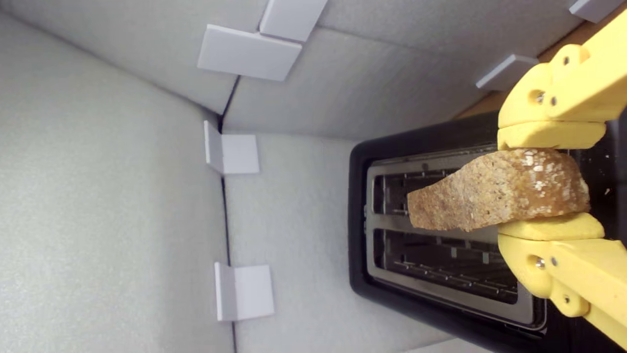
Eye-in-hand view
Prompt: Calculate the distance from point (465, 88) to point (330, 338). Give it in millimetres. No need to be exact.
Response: 482 millimeters.

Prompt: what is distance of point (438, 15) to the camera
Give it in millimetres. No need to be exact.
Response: 495 millimeters.

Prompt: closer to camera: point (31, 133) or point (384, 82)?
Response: Point (31, 133).

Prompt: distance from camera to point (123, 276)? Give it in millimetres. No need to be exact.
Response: 361 millimeters.

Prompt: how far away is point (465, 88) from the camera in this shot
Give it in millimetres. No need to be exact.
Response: 653 millimeters.

